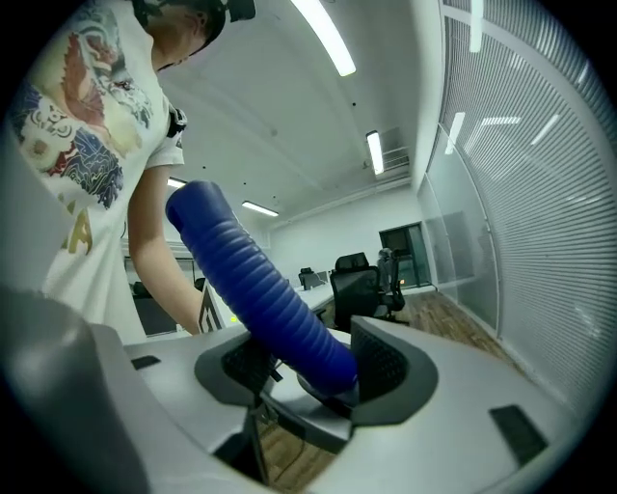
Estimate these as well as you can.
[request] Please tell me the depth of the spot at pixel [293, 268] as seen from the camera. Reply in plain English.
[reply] 513 centimeters, roughly.
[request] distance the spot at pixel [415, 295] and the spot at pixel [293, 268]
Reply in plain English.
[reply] Best guess: 385 centimeters.
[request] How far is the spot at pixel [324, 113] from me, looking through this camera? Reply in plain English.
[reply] It's 207 centimeters away.
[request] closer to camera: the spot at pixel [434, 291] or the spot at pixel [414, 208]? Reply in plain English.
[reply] The spot at pixel [434, 291] is closer to the camera.
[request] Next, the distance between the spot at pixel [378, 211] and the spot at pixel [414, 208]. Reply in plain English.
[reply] approx 99 centimeters
